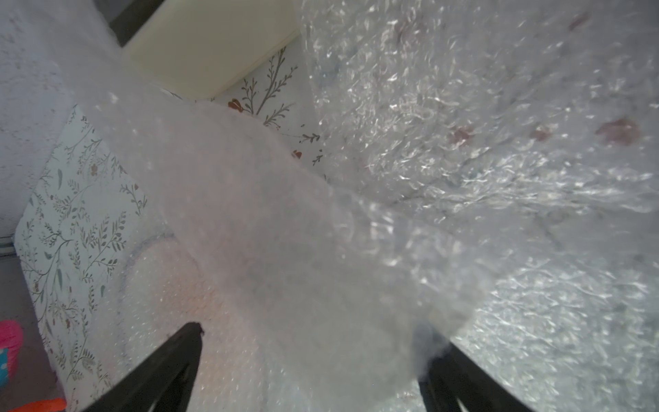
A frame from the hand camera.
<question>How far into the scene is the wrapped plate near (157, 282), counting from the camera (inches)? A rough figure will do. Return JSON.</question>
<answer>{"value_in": 9}</answer>
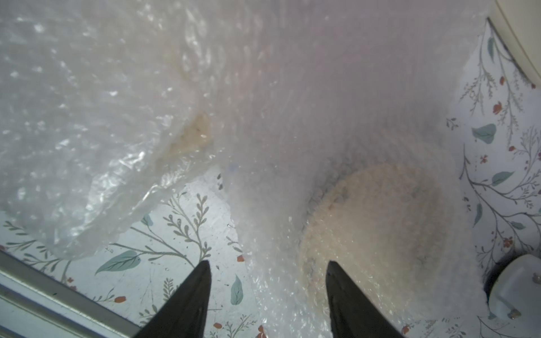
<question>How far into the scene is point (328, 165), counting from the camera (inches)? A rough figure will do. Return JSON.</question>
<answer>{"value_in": 7}</answer>
